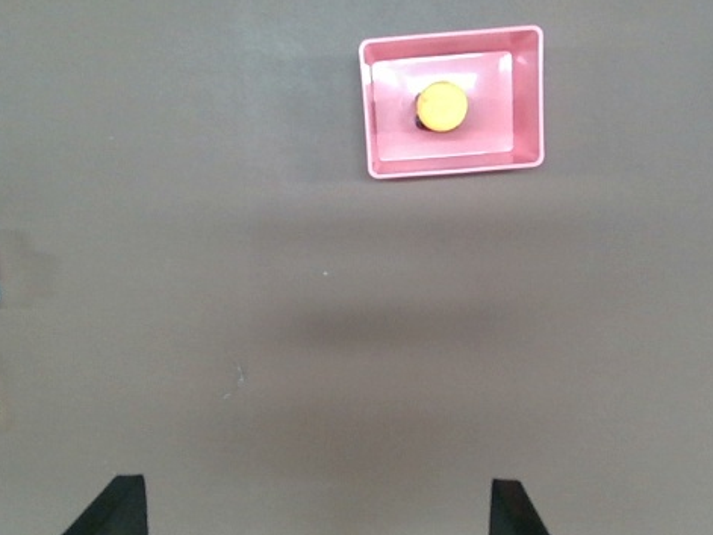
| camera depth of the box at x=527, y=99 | 496 millimetres |
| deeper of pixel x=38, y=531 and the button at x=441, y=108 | pixel x=38, y=531 |
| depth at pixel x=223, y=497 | 638 millimetres |
